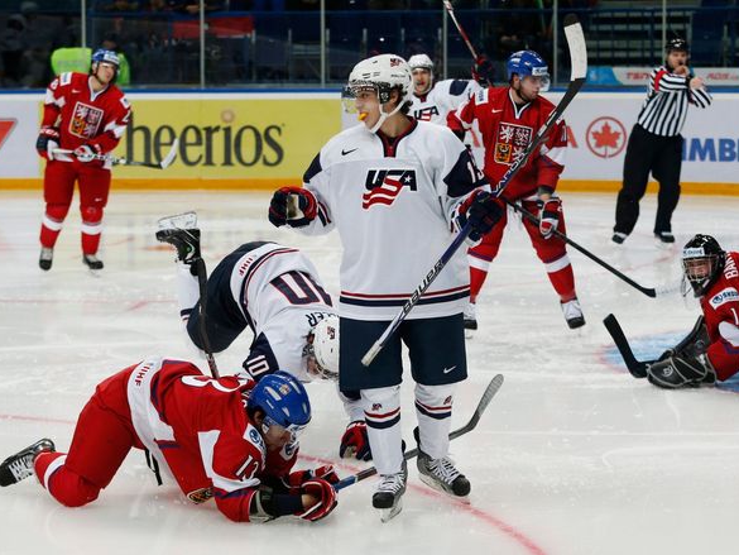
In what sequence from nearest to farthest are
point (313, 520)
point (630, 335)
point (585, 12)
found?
point (313, 520), point (630, 335), point (585, 12)

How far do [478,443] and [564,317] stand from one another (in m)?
4.15

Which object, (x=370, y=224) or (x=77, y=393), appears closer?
(x=370, y=224)

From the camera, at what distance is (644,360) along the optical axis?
35.2ft

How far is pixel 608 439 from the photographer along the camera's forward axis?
851 cm

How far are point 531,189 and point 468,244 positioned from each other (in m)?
5.03

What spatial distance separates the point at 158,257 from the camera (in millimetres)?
16269

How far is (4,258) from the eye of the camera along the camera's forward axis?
53.2ft

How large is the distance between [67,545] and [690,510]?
162cm

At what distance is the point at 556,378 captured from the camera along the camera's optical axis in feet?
33.4

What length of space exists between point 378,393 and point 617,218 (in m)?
10.4

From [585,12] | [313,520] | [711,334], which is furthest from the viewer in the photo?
[585,12]

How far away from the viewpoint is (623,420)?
8951mm

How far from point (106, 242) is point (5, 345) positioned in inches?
252

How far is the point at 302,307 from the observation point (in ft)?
25.7

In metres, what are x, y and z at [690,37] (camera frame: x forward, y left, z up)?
(22.26, -2.54, 1.90)

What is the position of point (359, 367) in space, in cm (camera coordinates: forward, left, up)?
(693, 2, -22)

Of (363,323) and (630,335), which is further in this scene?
(630,335)

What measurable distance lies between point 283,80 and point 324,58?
43 centimetres

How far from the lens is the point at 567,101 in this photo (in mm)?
7565

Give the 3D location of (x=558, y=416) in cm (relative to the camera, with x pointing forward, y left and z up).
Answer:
(906, -61, -45)

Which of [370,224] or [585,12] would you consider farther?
[585,12]

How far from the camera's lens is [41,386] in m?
9.85
